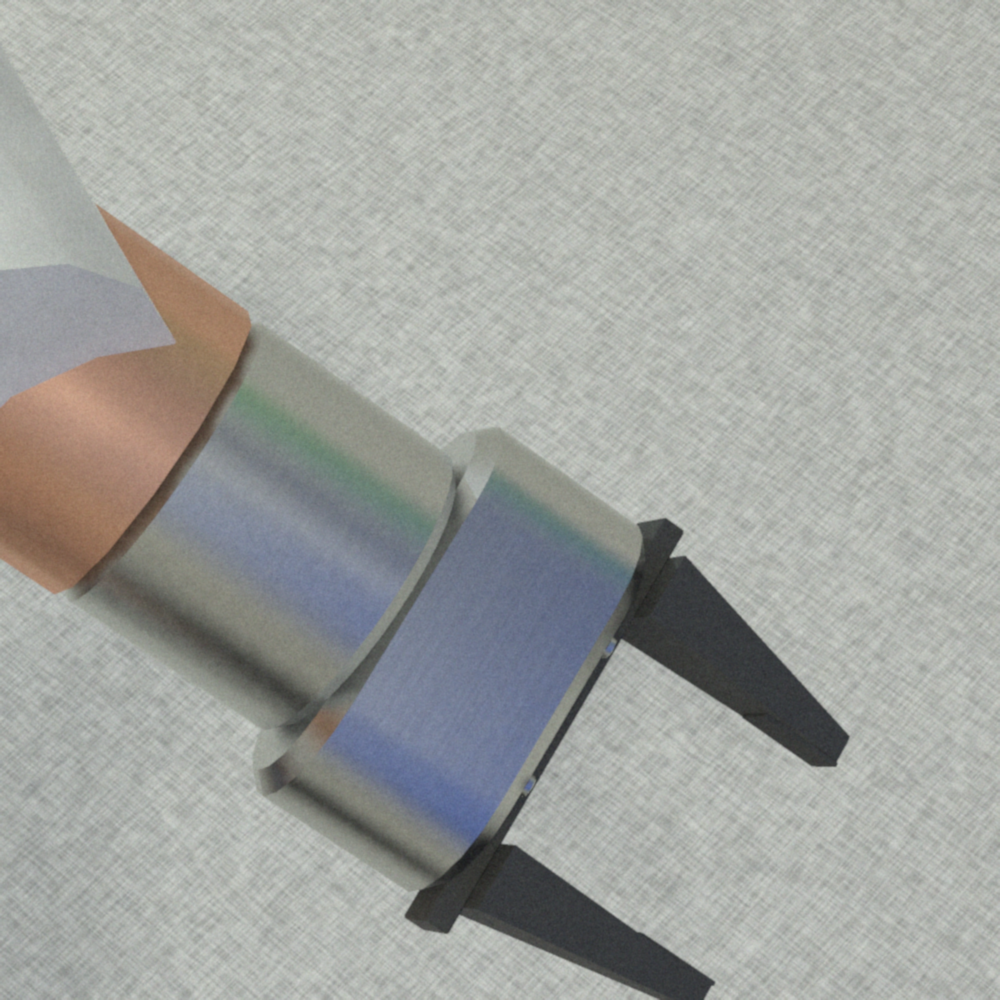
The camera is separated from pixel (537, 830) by 1.47 meters.
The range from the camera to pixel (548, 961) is 1.43 meters.
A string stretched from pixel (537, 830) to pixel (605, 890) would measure 0.05 meters.
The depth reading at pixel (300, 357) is 0.60 meters.
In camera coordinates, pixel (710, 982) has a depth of 0.63 meters.
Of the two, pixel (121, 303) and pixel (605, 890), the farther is pixel (605, 890).
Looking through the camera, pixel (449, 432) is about 1.60 meters away.
